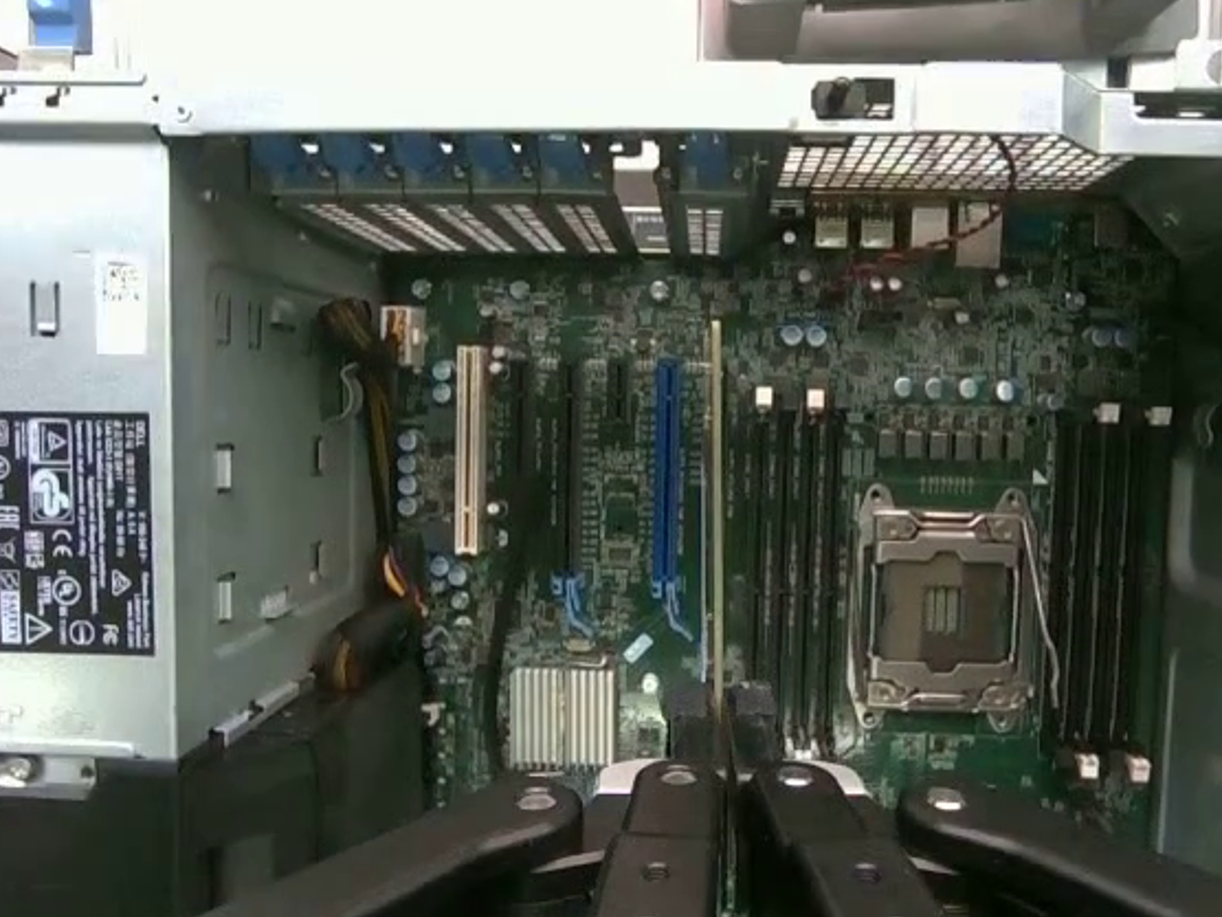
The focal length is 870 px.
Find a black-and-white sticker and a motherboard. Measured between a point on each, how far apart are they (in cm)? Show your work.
Black-and-white sticker: at (58, 480), depth ≈ 22.5 cm
Motherboard: at (842, 465), depth ≈ 35.9 cm
Gap across the image ≈ 23.2 cm
Depth gap = 35.9 − 22.5 = 13.4 cm
Distance = √(gap across the image² + depth gap²) = √(23.2² + 13.4²) = 26.8 cm
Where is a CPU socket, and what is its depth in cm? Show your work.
Pixel: (941, 583)
Opposite edges: (940, 712), (948, 512)
Span in the image = √((948 − 940)² + (712 − 512)²) = 200 px
True span ≈ 8.3 cm
Depth = focal length × true span / span in the image = 870 × 8.3 / 200 = 36.1 cm
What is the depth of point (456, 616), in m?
0.371
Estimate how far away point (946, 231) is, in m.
0.327
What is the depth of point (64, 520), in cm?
22.5
